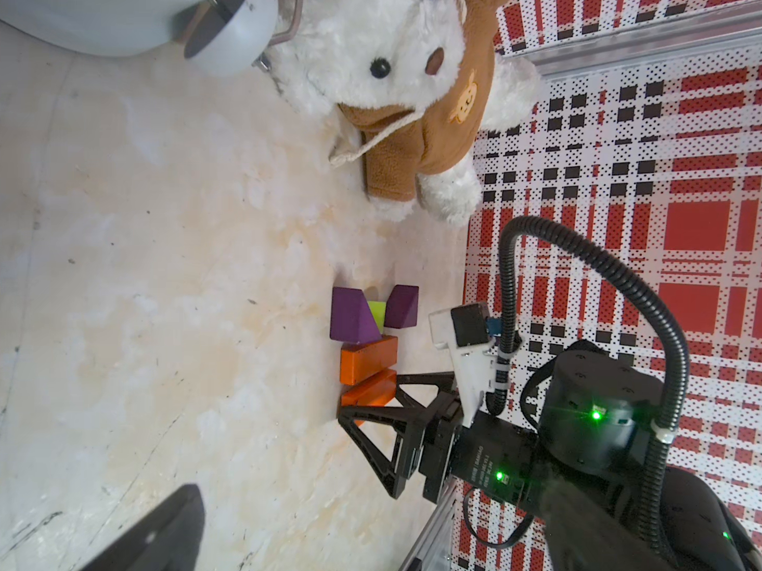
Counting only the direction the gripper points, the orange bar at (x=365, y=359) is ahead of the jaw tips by 20.5cm.
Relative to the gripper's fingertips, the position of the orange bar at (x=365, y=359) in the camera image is higher.
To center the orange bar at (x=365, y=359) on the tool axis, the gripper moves 0.5cm to the left and 9.9cm down.
